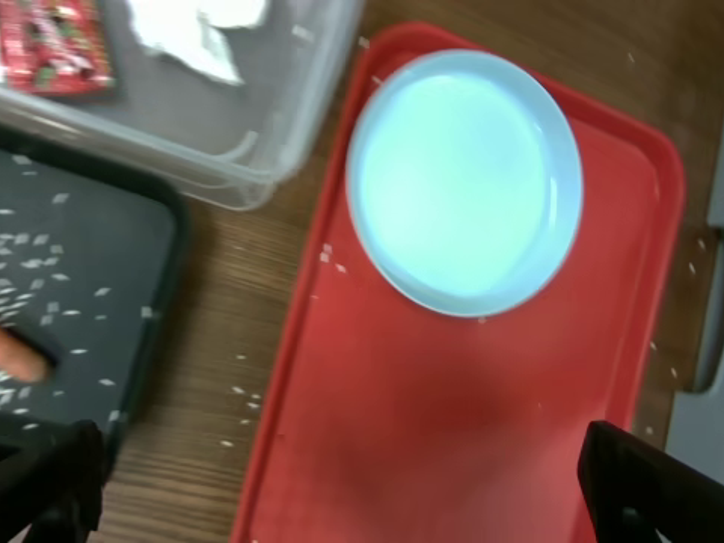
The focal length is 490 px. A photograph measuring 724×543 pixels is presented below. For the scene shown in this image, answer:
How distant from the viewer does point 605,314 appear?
411 millimetres

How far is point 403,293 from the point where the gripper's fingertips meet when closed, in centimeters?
24.1

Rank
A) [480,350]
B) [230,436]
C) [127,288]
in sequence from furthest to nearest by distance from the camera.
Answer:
[480,350]
[230,436]
[127,288]

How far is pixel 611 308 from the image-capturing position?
0.412m

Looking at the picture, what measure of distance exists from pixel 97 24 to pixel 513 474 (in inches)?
16.56

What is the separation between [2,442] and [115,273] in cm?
11.7

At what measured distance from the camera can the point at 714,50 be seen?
0.442 m

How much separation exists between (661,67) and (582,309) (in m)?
0.221

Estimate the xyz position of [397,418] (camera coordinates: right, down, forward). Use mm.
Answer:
(25, 107, 355)

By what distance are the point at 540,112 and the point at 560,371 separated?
0.203 metres

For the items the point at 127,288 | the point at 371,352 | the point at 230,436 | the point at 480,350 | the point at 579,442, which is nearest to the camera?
the point at 127,288

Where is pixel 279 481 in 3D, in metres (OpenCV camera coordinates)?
(-0.056, 0.143, 0.329)

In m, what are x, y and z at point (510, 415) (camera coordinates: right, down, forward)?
(0.116, 0.113, 0.385)

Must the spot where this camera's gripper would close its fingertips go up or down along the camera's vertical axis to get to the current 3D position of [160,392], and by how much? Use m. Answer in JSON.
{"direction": "down", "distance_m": 0.044}

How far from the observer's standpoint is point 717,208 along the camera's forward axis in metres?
0.440

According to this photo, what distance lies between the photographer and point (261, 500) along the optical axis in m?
0.325

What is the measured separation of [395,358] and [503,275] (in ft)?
0.339

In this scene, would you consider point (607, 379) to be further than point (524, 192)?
Yes

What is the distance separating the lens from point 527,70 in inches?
14.69

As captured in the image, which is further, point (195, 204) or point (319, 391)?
point (319, 391)

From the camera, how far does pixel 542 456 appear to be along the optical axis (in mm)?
395

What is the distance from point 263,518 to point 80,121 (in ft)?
0.876

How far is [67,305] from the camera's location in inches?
11.27

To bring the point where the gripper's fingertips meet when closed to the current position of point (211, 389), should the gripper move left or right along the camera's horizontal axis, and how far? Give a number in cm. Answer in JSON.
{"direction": "left", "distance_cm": 9.4}

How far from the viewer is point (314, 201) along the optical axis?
1.096 feet

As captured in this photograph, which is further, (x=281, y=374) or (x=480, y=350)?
(x=480, y=350)

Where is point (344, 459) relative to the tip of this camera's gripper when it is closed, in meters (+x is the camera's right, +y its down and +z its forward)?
(-0.008, 0.098, 0.248)
